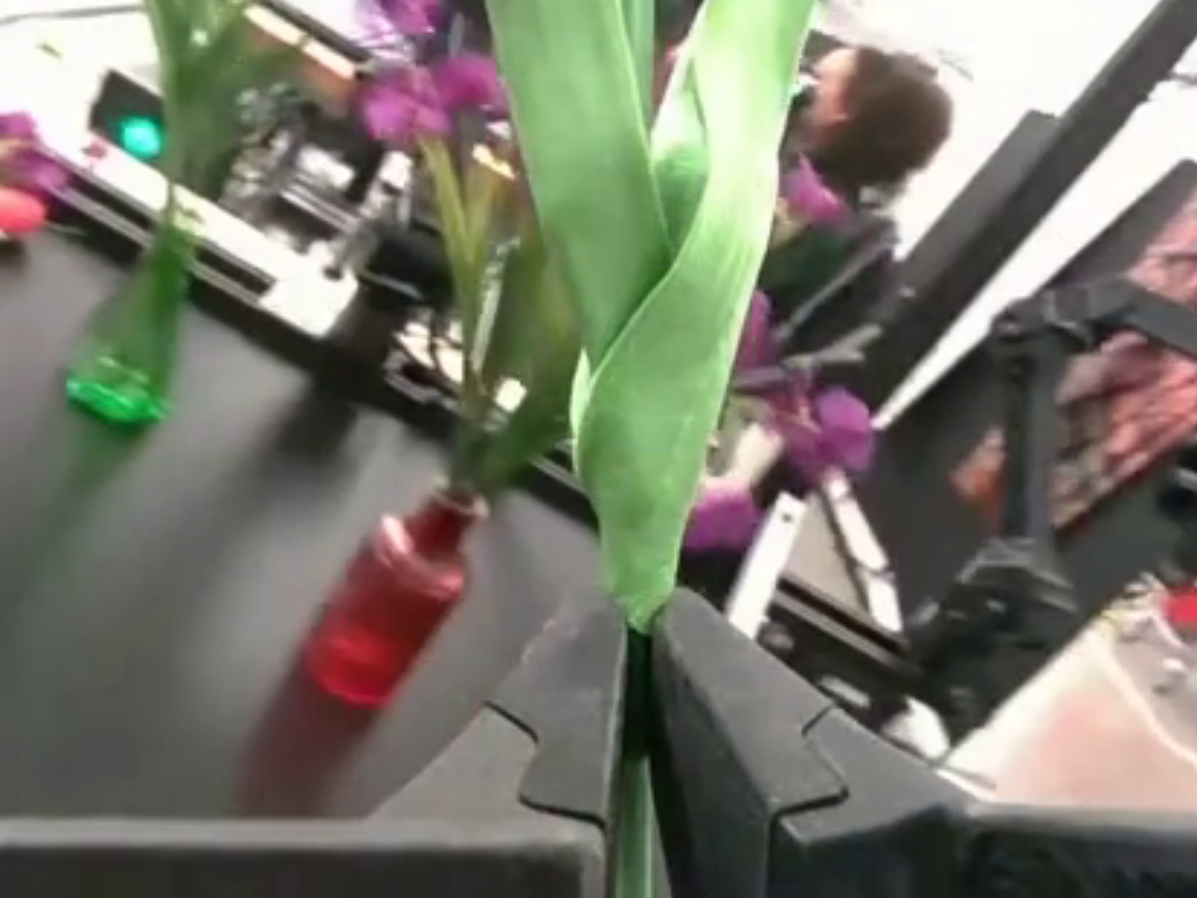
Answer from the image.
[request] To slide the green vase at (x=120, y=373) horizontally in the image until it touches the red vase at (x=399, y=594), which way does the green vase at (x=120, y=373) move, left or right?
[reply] Right
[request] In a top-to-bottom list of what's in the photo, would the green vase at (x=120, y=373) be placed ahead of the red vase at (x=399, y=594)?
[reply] Yes
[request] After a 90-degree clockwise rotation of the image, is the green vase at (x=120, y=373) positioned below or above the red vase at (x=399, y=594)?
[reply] Above
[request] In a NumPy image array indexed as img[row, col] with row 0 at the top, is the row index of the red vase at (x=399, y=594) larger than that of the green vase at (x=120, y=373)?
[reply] Yes
